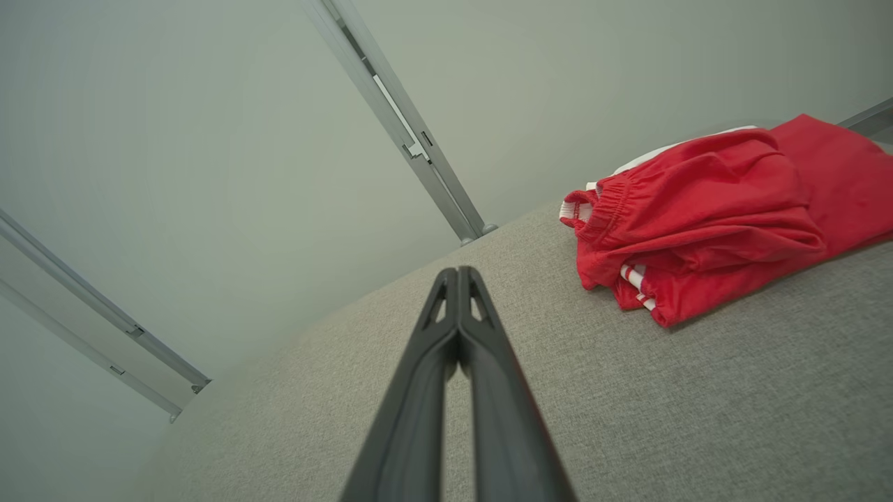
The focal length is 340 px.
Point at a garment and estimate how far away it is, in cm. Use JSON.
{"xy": [755, 201], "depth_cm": 19.7}
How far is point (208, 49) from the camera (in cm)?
49.3
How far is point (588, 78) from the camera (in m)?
0.525
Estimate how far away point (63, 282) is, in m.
0.691
